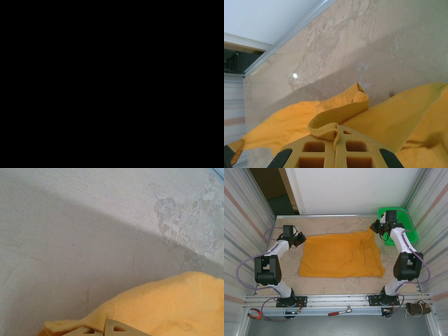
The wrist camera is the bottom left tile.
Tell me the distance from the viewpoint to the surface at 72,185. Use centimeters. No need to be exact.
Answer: 21
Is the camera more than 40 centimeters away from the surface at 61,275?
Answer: No.
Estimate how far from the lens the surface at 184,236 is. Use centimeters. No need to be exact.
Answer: 33
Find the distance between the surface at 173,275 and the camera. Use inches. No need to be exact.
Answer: 12
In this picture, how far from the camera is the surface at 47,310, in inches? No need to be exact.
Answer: 7
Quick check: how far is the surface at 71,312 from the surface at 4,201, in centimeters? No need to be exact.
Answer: 12
